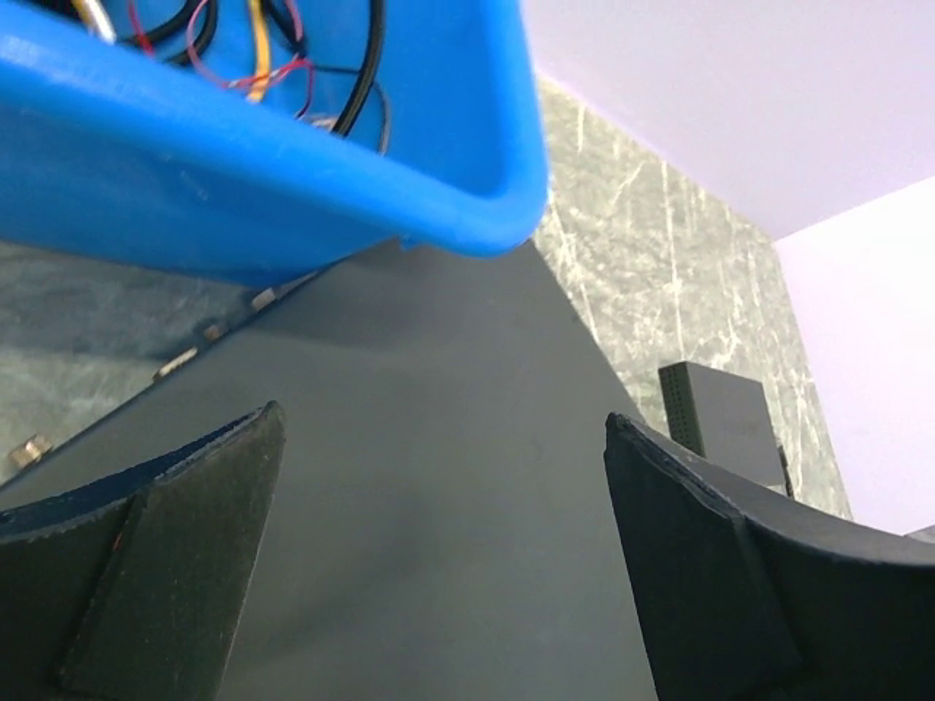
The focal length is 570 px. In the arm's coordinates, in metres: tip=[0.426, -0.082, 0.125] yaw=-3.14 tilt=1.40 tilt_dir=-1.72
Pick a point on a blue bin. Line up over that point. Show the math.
Blue bin: at (138, 164)
Spot straight below the gripper: (316, 470)
Gap right in the image: about -0.081 m
Gap up in the image: about 0.048 m
Image right, in the arm's axes = (cos(yaw), sin(yaw)) = (cos(-3.14), sin(-3.14)) = (-1.000, -0.002)
Image up, in the arm's axes = (-sin(yaw), cos(yaw)) = (0.002, -1.000)
Move = gap right * image right + gap up * image up = -0.081 * (-1.000, -0.002) + 0.048 * (0.002, -1.000) = (0.081, -0.048) m
Target = tip + move = (0.426, -0.082) + (0.081, -0.048) = (0.507, -0.130) m
Distance to move = sqrt(0.081^2 + (-0.048)^2) = 0.094 m
Lined up to begin with (within 0.02 m)? 0.094 >= 0.02, so no
